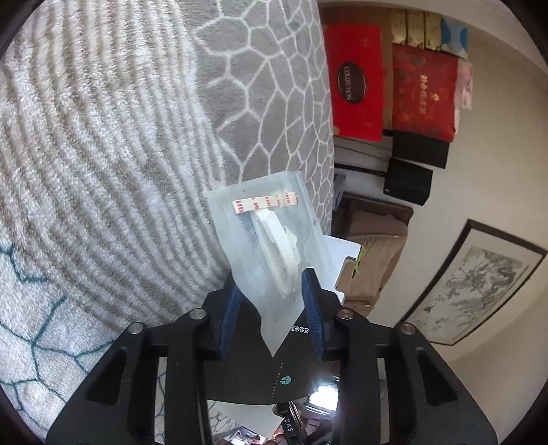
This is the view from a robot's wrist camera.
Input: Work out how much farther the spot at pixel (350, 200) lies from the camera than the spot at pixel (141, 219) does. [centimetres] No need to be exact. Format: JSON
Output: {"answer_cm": 105}
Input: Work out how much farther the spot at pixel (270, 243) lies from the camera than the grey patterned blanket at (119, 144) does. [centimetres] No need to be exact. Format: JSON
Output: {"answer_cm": 8}
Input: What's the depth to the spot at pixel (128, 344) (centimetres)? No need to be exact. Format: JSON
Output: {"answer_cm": 5}
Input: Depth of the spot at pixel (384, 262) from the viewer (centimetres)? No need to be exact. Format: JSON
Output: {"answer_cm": 108}
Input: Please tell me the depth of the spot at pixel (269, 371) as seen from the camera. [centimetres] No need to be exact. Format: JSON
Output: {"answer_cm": 14}
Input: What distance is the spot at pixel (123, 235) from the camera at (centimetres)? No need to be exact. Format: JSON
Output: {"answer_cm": 6}
